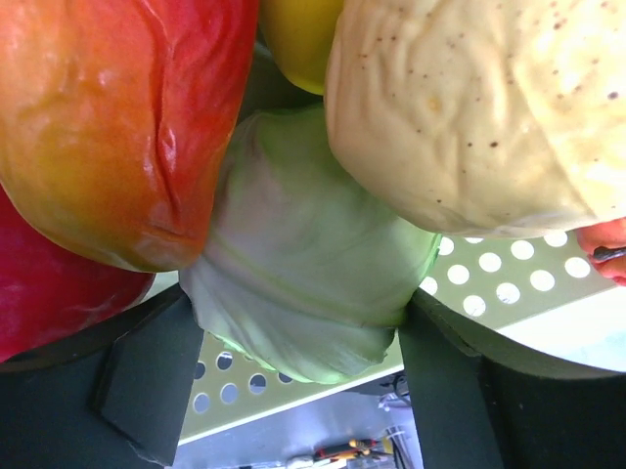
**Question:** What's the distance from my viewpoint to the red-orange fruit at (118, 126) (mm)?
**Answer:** 59 millimeters

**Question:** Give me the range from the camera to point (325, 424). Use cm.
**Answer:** 63.9 centimeters

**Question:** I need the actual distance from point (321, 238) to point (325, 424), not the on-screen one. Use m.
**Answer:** 0.626 meters

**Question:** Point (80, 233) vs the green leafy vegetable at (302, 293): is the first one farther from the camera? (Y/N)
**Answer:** N

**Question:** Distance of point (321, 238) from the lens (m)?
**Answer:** 0.097 meters

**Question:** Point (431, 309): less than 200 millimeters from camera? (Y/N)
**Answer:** Y

